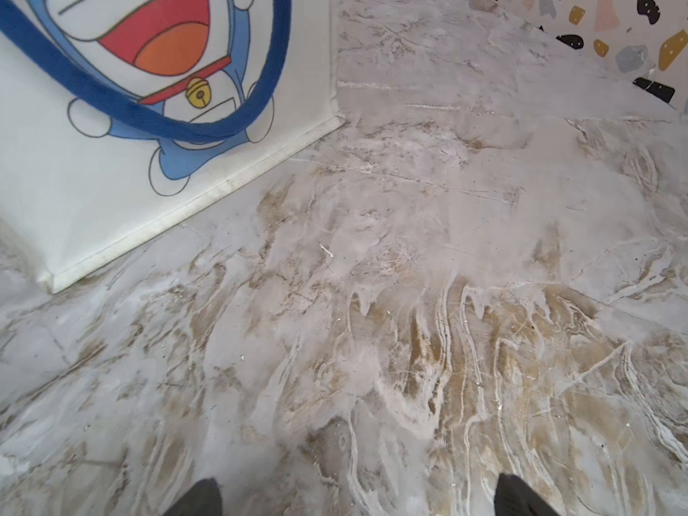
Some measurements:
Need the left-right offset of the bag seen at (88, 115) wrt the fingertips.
About 17.3 cm left.
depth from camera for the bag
Maybe 21.1 cm.
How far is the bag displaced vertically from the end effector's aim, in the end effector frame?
9.4 cm up in the tool frame.
